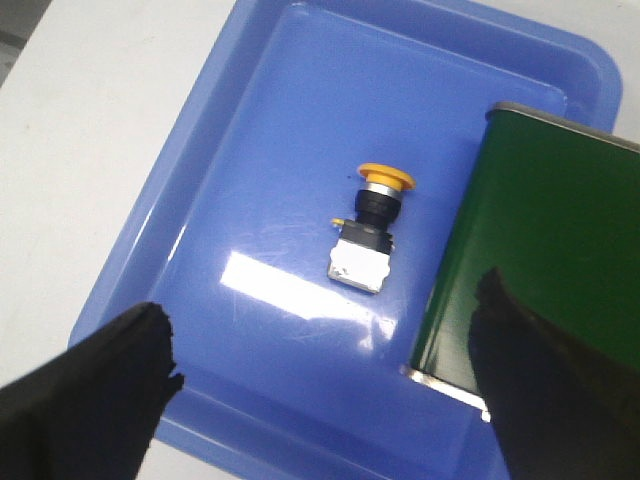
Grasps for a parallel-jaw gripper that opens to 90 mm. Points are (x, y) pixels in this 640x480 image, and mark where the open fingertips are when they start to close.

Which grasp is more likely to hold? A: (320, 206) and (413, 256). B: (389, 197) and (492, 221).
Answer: A

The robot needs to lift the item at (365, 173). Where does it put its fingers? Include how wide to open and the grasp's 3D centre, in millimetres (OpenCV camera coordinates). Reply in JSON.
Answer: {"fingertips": [[319, 218], [407, 247]], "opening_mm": 60, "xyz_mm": [28, 10, 321]}

